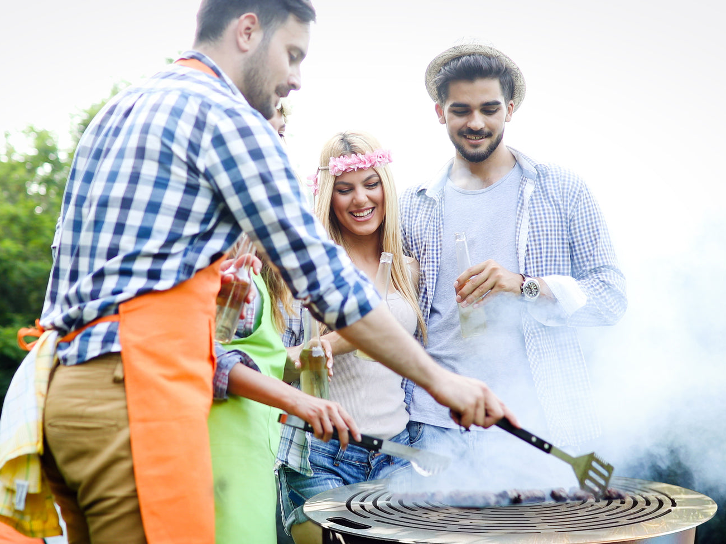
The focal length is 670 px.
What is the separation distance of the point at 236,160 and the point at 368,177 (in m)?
1.56

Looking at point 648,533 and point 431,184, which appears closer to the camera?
point 648,533

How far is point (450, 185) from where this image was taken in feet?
10.4

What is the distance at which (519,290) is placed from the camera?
2.65 metres

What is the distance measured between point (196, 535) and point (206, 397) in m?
0.30

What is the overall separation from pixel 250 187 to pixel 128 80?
19.8ft

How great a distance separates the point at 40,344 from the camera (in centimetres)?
157

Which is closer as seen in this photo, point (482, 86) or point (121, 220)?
point (121, 220)

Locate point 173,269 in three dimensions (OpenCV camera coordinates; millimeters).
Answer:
(-419, -6, 1456)

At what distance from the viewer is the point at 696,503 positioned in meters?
2.13

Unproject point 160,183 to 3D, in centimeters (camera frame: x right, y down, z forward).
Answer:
(-45, -20, 146)

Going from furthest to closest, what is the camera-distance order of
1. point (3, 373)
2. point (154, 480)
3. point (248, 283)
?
1. point (3, 373)
2. point (248, 283)
3. point (154, 480)

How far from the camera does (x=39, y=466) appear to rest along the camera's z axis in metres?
1.49

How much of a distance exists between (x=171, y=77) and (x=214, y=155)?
0.95ft

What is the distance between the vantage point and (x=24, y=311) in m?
5.98

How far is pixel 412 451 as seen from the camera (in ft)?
6.77

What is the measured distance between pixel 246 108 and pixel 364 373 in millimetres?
1551

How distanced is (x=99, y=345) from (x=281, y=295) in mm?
1281

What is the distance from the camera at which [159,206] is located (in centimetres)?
145

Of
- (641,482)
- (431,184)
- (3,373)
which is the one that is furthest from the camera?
(3,373)

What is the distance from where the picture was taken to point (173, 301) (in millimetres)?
1463

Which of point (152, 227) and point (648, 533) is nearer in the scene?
point (152, 227)

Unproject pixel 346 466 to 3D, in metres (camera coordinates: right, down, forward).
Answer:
(-0.07, 0.80, 2.73)
